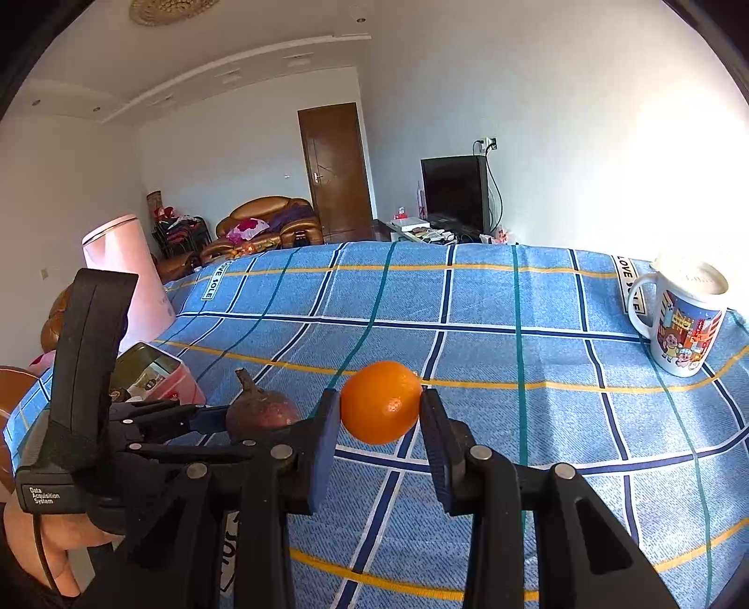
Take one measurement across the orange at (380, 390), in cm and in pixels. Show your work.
Real size ~ 3.6 cm
Edges: (380, 361), (380, 443)
Apparent size = 443 - 361 = 82 px
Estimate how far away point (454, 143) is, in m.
1.657
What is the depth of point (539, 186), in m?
1.093
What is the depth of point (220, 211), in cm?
355.2
